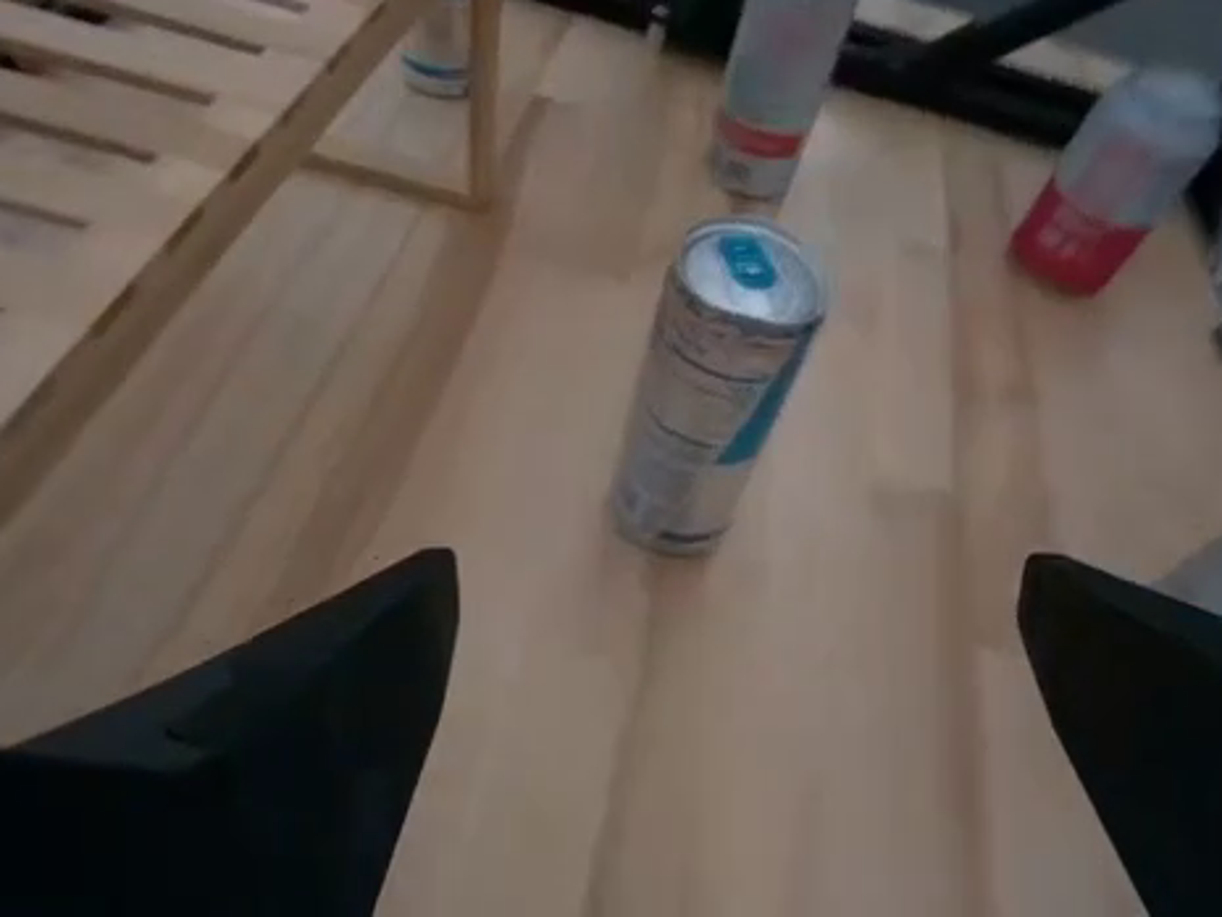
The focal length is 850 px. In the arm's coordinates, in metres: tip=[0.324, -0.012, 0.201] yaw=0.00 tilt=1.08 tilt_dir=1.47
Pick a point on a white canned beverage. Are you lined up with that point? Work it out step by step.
White canned beverage: at (745, 295)
Where the gripper would land, going straight down: below the picture
Offset right in the picture ≈ 0.023 m
Offset up in the picture ≈ 0.148 m
Picture right, in the arm's axes = (cos(yaw), sin(yaw)) = (cos(0.00), sin(0.00)) = (1.000, 0.000)
Picture up, in the arm's axes = (-sin(yaw), cos(yaw)) = (0.000, 1.000)
Move = offset right × picture right + offset up × picture up = 0.023 × (1.000, 0.000) + 0.148 × (0.000, 1.000) = (0.023, 0.148) m
New position = tip + move = (0.324, -0.012) + (0.023, 0.148) = (0.347, 0.136) m
Length of the move = √(0.023² + 0.148²) = 0.150 m
Lined up (within 0.02 m)? 0.150 ≥ 0.02, so no
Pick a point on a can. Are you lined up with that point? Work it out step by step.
Can: at (758, 124)
Where the gripper would land, going straight down: below the picture
Offset right in the picture ≈ 0.060 m
Offset up in the picture ≈ 0.395 m
Picture right, in the arm's axes = (cos(yaw), sin(yaw)) = (cos(0.00), sin(0.00)) = (1.000, 0.000)
Picture up, in the arm's axes = (-sin(yaw), cos(yaw)) = (0.000, 1.000)
Move = offset right × picture right + offset up × picture up = 0.060 × (1.000, 0.000) + 0.395 × (0.000, 1.000) = (0.060, 0.395) m
New position = tip + move = (0.324, -0.012) + (0.060, 0.395) = (0.384, 0.383) m
Length of the move = √(0.060² + 0.395²) = 0.400 m
Lined up (within 0.02 m)? 0.400 ≥ 0.02, so no
